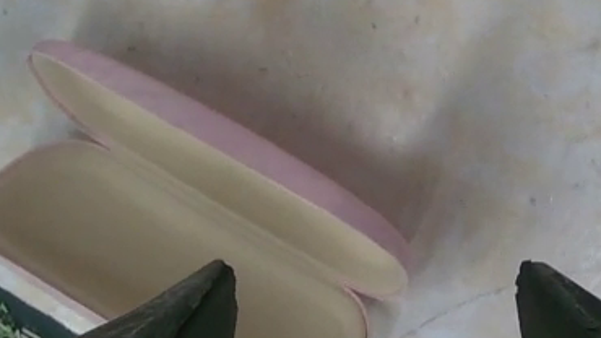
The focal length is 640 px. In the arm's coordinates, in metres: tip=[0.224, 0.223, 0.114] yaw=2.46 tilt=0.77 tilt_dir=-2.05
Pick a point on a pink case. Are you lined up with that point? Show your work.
Pink case: pixel (106, 220)
Going straight down, the gripper lands at: (433, 204)
Gap right in the image ~ -0.132 m
Gap up in the image ~ -0.009 m
Image right, in the arm's axes = (cos(yaw), sin(yaw)) = (cos(2.46), sin(2.46)) = (-0.777, 0.630)
Image up, in the arm's axes = (-sin(yaw), cos(yaw)) = (-0.630, -0.777)
Move = gap right * image right + gap up * image up = -0.132 * (-0.777, 0.630) + (-0.009) * (-0.630, -0.777) = (0.108, -0.076) m
Target = tip + move = (0.224, 0.223) + (0.108, -0.076) = (0.332, 0.147) m
Distance to move = sqrt(0.108**2 + (-0.076)**2) = 0.132 m
Lined up (within 0.02 m)? 0.132 >= 0.02, so no
